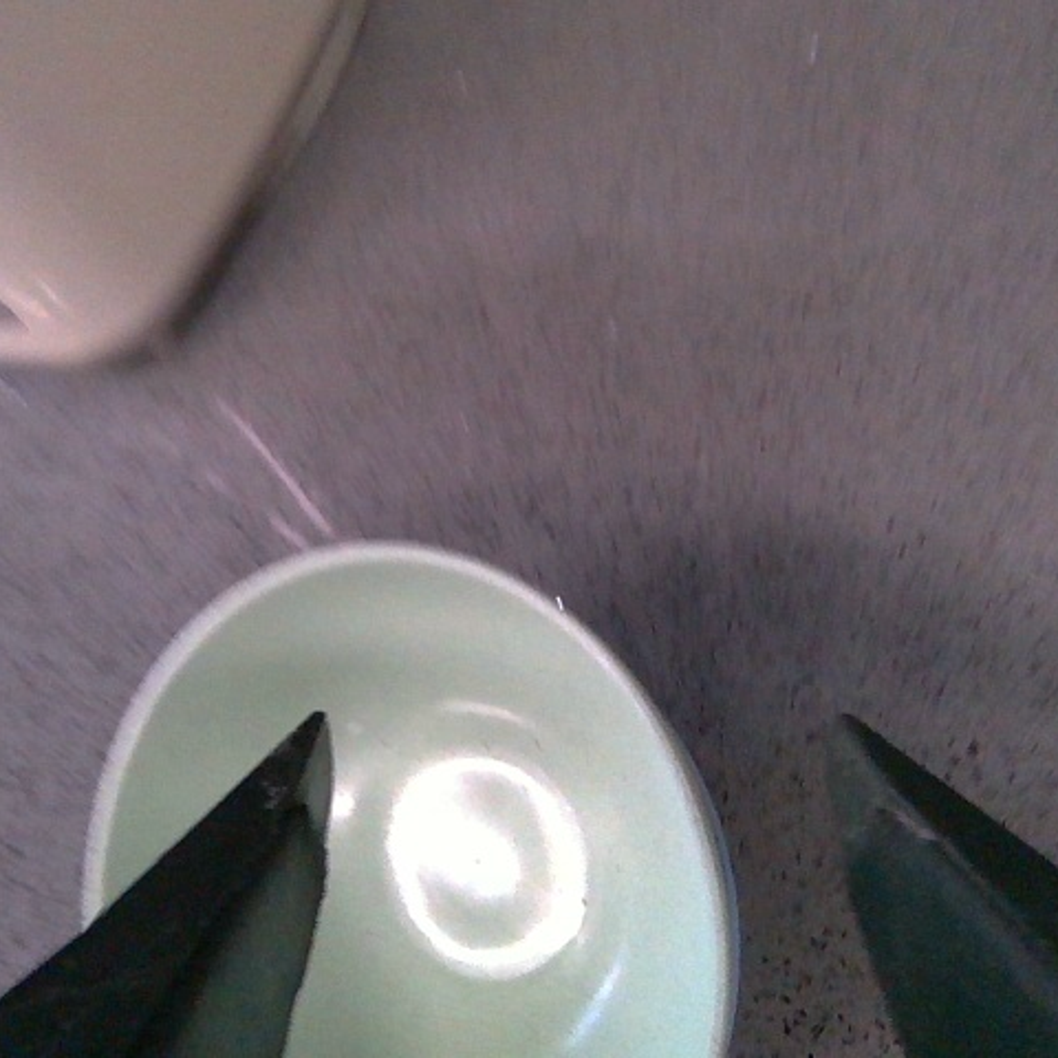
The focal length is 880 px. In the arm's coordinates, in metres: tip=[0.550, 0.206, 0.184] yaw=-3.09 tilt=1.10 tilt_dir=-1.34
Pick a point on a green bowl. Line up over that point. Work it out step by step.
Green bowl: pixel (530, 898)
Going straight down, the gripper lands at: (706, 915)
Gap right in the image ≈ -0.038 m
Gap up in the image ≈ 0.002 m
Image right, in the arm's axes = (cos(yaw), sin(yaw)) = (cos(-3.09), sin(-3.09)) = (-0.999, -0.052)
Image up, in the arm's axes = (-sin(yaw), cos(yaw)) = (0.052, -0.999)
Move = gap right × image right + gap up × image up = -0.038 × (-0.999, -0.052) + 0.002 × (0.052, -0.999) = (0.038, 0.000) m
New position = tip + move = (0.550, 0.206) + (0.038, 0.000) = (0.588, 0.206) m
Distance to move = √(0.038² + 0.000²) = 0.038 m
Lined up before moving (within 0.02 m)? 0.038 ≥ 0.02, so no
